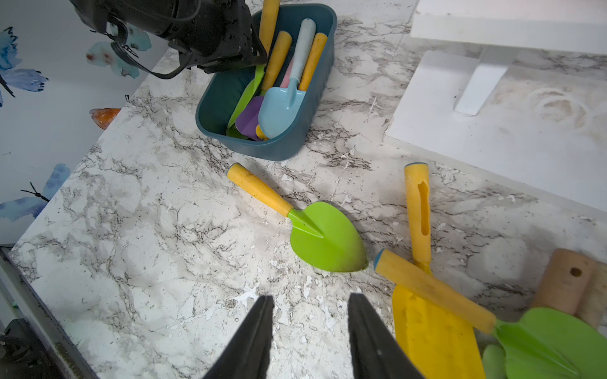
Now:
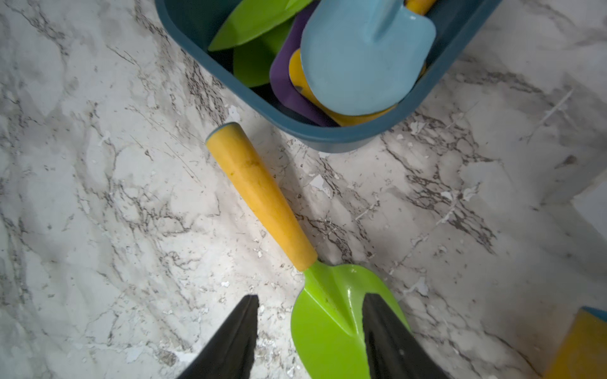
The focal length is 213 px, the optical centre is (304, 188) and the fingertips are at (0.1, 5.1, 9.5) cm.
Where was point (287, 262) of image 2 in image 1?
[281, 219]
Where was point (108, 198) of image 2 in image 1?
[177, 236]
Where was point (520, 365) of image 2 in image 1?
[403, 210]
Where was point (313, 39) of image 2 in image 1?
[263, 117]
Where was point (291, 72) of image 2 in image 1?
[257, 133]
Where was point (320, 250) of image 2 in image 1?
[295, 206]
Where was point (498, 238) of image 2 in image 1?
[371, 163]
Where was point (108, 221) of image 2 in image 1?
[179, 247]
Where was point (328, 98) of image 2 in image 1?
[273, 134]
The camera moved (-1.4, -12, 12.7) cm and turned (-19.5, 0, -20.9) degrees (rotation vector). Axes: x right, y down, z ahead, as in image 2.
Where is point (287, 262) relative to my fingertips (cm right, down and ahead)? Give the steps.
Match in image 1: (281, 219)
Lens distortion: small
Without the rotation = (281, 219) rotated by (19.5, 0, 20.9) degrees = (284, 137)
Parallax in y = 137 − 262 = -125 px
Pixels from centre = 137 − 188 = -51 px
Depth = (focal length × move down − pixels from centre × move ahead) ÷ parallax = (213 × (-12) − (-51) × 12.7) ÷ (-125) = (-2556 − (-647.7)) ÷ (-125) = -1908.3 ÷ (-125) = 15.3 cm
Right of the camera ≈ -1.2 cm
Down from the camera ≈ 5.0 cm
From the fingertips = (right, down, depth) − fingertips = (-1.2, 5.0, 15.3) − (0.1, 5.1, 9.5) = (-1.3, -0.1, 5.8) cm
Is that point where the fingertips would close? no
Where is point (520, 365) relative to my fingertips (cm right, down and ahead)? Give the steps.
Match in image 1: (403, 210)
Lens distortion: small
Without the rotation = (403, 210) rotated by (19.5, 0, 20.9) degrees = (401, 173)
Parallax in y = 173 − 365 = -192 px
Pixels from centre = 173 − 188 = -15 px
Depth = (focal length × move down − pixels from centre × move ahead) ÷ parallax = (213 × (-12) − (-15) × 12.7) ÷ (-192) = (-2556 − (-190.5)) ÷ (-192) = -2365.5 ÷ (-192) = 12.3 cm
Right of the camera ≈ 12.5 cm
Down from the camera ≈ 9.6 cm
From the fingertips = (right, down, depth) − fingertips = (12.5, 9.6, 12.3) − (0.1, 5.1, 9.5) = (12.4, 4.5, 2.8) cm
Is that point where the fingertips would close? no
